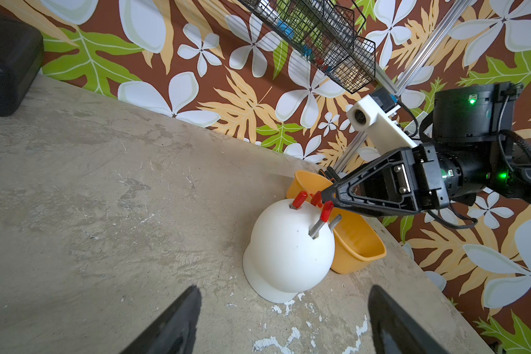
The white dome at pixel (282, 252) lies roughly 14.7 cm from the fingertips.
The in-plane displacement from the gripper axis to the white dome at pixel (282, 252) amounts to 0.6 cm to the left and 9.0 cm down.
